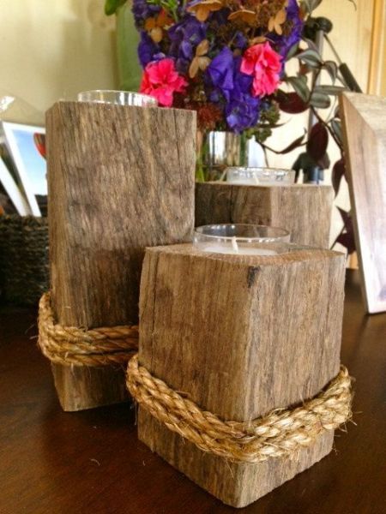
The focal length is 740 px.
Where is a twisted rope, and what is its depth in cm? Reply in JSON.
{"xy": [243, 433], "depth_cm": 41.7}
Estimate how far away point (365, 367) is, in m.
0.60
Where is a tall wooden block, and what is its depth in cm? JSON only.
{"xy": [111, 220], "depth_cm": 50.2}
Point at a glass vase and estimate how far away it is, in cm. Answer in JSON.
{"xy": [225, 153], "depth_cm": 72.5}
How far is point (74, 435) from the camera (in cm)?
48.0
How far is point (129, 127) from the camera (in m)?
0.49
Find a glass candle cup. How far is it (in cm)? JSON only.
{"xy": [240, 239], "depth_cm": 46.5}
